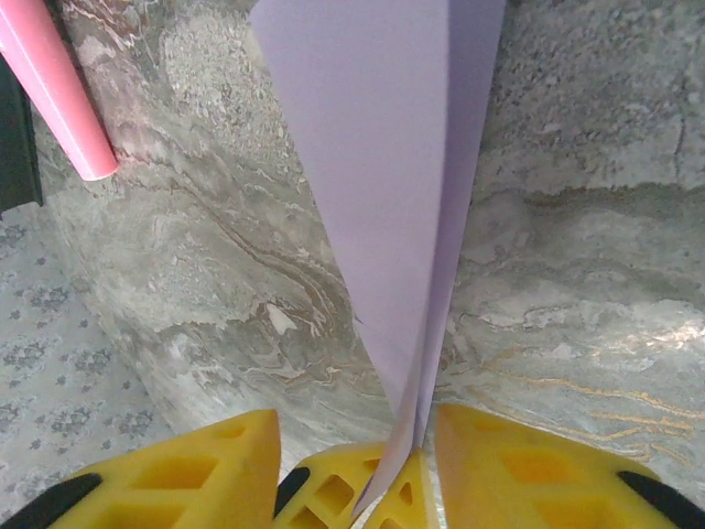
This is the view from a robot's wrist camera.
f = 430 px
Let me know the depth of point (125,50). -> 0.192 m
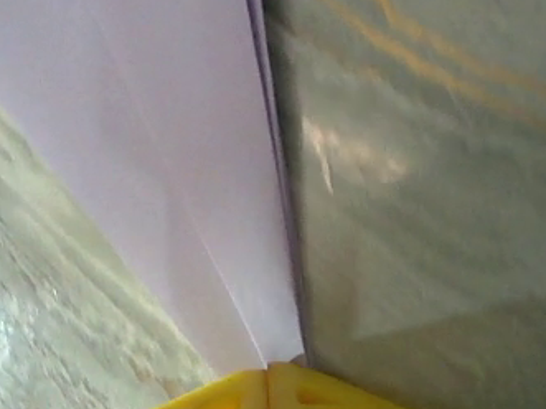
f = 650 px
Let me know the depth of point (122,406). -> 0.127 m
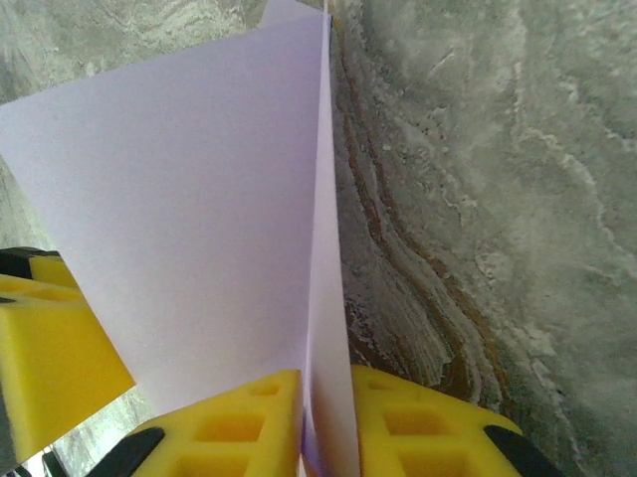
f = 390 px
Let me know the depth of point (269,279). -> 0.112 m
